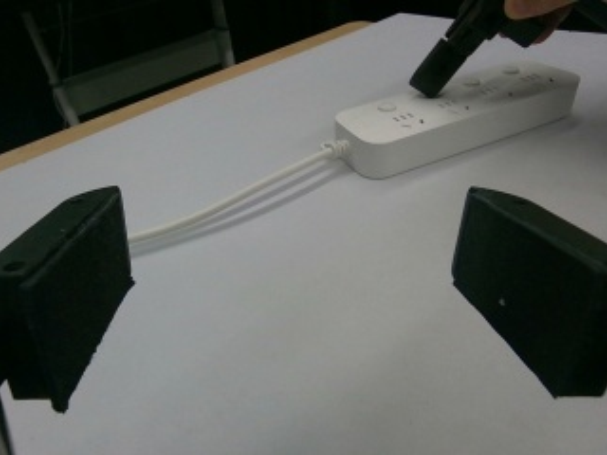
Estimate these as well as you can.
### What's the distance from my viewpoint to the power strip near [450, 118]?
32.9 centimeters

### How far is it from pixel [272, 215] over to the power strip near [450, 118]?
15.8 centimeters

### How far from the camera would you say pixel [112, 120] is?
49.0 centimeters

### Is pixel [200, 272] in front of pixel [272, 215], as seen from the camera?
yep

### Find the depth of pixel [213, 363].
20.9 centimeters

